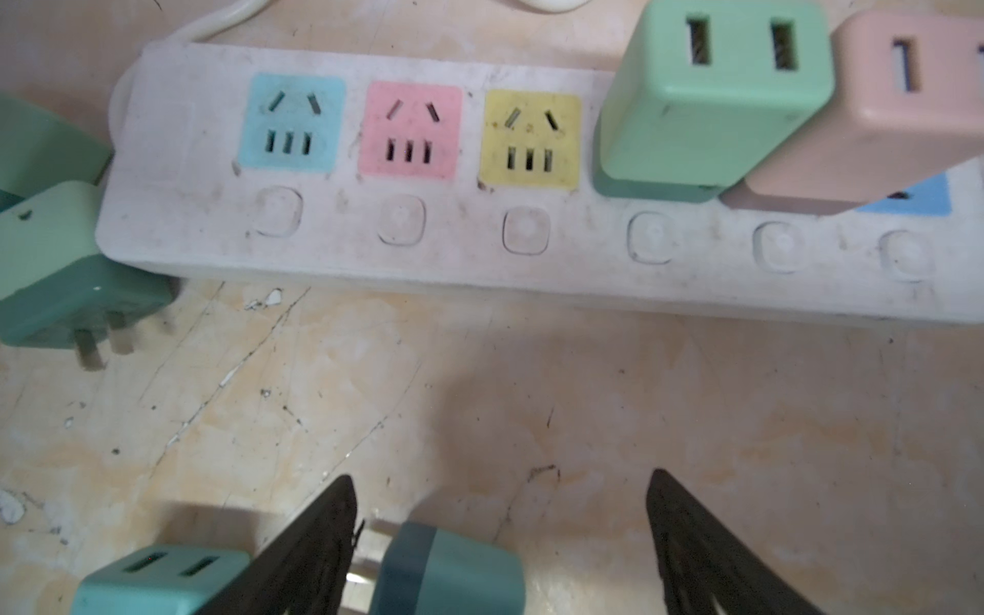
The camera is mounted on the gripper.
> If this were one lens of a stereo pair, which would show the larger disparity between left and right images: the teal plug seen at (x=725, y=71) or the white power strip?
The teal plug
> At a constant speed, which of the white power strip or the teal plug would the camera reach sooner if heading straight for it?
The teal plug
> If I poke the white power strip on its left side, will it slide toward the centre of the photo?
Yes
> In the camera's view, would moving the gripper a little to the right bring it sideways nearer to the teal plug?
Yes
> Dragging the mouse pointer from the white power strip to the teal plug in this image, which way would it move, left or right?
Right
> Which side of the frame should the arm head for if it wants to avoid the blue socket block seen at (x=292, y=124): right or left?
Right
